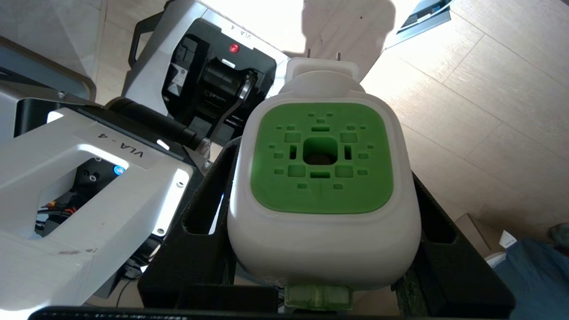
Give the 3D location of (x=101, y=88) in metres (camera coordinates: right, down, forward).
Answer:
(-0.768, -0.302, 1.183)

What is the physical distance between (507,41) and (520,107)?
0.260 m

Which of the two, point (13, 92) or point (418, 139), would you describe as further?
point (418, 139)

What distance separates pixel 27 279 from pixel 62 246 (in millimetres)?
33

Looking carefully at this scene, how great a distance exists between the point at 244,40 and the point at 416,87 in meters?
0.645

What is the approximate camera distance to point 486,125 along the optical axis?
1089 millimetres

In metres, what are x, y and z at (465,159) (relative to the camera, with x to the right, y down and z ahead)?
(0.740, -0.008, 1.176)

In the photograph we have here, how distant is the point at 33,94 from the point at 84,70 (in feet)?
3.178

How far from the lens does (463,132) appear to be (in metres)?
1.112

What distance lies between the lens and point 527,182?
1.199 m

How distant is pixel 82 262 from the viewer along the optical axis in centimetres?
23.0

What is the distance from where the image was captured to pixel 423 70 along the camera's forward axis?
1.007m

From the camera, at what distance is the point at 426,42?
958mm

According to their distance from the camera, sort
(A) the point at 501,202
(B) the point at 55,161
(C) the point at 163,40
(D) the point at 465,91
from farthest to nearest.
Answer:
(A) the point at 501,202, (D) the point at 465,91, (C) the point at 163,40, (B) the point at 55,161

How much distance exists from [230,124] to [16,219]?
77.8 centimetres

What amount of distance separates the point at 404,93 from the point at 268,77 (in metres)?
0.528

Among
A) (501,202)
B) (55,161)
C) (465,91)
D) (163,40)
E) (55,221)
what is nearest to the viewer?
(55,161)

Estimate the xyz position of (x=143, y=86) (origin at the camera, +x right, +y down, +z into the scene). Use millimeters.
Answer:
(-452, -236, 904)

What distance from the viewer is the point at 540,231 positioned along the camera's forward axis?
1328 mm

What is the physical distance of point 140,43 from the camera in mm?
874

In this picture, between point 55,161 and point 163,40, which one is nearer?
point 55,161

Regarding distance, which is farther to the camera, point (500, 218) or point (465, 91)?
point (500, 218)

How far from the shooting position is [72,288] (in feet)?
0.744
